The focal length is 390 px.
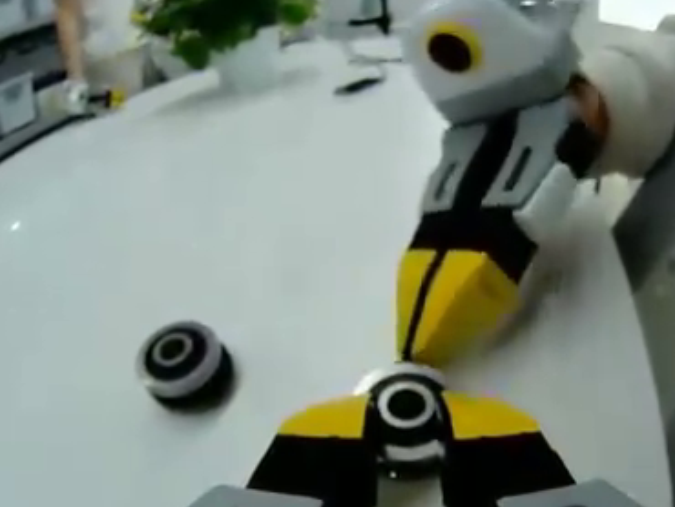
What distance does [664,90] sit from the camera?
0.160 metres

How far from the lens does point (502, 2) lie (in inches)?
5.12

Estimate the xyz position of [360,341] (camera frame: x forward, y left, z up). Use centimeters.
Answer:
(17.7, -1.0, -4.1)

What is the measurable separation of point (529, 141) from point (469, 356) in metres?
0.099

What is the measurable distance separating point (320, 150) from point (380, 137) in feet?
0.221

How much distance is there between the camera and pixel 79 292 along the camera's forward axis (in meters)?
0.231

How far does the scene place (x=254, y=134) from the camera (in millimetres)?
464

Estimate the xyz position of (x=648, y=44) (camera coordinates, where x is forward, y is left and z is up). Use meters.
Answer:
(0.165, -0.200, 0.136)

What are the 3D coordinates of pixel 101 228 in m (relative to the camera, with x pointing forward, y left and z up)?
(0.305, 0.216, 0.016)

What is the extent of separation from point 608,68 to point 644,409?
7.59 inches

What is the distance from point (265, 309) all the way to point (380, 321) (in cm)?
6.2

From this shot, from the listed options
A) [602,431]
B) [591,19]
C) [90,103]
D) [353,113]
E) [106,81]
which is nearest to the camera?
[602,431]

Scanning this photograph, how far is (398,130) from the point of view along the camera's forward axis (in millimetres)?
417

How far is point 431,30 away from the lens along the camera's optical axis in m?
0.151

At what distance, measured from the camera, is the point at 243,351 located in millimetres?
180

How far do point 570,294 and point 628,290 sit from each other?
0.123 feet

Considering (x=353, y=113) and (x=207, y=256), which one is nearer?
(x=207, y=256)

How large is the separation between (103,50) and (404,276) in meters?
1.297

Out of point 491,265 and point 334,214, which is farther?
point 334,214

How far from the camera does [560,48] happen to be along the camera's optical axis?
0.135 m

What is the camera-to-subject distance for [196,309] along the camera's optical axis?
0.208 m

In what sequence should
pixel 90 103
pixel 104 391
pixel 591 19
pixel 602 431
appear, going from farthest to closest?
1. pixel 591 19
2. pixel 90 103
3. pixel 104 391
4. pixel 602 431
